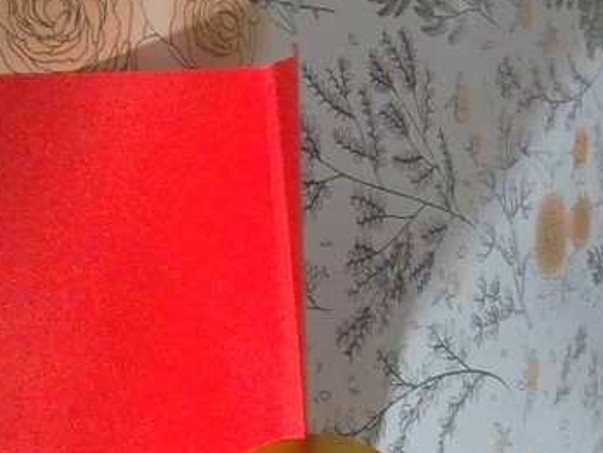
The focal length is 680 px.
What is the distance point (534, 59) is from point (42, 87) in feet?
0.78

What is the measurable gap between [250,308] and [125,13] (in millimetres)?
71

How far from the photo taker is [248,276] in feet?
0.52

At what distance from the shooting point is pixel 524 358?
30.8 centimetres

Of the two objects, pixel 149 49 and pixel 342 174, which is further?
pixel 342 174

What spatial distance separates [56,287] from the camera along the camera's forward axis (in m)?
0.13

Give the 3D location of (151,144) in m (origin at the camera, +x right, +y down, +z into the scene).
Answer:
(-0.031, -0.017, 0.139)

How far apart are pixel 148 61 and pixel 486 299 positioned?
181 millimetres

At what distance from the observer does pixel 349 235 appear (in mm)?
203

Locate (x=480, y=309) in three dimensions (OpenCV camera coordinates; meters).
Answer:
(0.072, 0.034, 0.273)

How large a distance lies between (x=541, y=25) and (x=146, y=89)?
0.736 feet

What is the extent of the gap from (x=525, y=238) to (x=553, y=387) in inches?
3.45

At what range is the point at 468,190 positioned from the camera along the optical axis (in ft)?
0.85

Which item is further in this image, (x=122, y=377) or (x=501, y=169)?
(x=501, y=169)

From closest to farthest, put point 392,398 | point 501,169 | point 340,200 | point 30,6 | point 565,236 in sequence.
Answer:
1. point 30,6
2. point 340,200
3. point 392,398
4. point 501,169
5. point 565,236

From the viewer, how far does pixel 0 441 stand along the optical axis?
12.3 centimetres

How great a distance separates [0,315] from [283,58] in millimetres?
96

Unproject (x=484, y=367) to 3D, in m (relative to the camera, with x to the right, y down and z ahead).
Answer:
(0.075, 0.058, 0.277)

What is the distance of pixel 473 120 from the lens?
0.849 feet

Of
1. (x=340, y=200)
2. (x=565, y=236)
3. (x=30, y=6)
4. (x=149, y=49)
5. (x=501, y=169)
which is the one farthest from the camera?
(x=565, y=236)

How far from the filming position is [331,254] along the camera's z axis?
0.20 m

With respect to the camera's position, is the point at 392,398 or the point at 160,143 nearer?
the point at 160,143

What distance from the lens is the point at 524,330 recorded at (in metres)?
0.31
